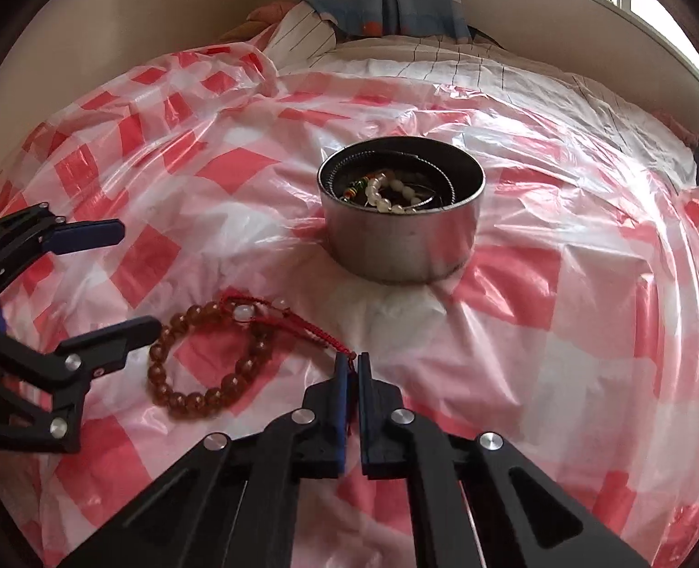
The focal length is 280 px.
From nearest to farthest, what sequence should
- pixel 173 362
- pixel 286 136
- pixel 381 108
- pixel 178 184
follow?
pixel 173 362, pixel 178 184, pixel 286 136, pixel 381 108

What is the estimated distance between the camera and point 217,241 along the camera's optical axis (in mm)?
160

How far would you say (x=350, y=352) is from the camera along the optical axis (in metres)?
0.126

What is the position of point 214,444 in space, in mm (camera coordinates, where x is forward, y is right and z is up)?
(62, -38, -44)

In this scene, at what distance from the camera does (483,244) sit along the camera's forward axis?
160mm

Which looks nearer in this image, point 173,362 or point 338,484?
point 338,484

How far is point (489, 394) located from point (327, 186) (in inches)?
5.26

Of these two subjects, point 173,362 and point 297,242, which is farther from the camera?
point 297,242

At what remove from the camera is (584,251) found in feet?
0.412

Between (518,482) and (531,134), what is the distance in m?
0.348

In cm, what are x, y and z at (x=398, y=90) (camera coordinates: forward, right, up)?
(31.5, 6.6, 26.5)

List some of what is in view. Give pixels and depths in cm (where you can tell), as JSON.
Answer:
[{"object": "amber bead bracelet", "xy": [192, 399]}, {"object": "round metal tin", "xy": [397, 252], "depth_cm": 13.9}]

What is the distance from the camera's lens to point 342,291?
151mm

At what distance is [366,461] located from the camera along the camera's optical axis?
6.4cm

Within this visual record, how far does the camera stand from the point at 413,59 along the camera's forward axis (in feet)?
1.653

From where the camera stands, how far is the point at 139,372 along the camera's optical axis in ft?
0.400

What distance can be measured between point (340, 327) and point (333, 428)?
6.5cm

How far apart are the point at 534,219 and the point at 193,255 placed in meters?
0.225
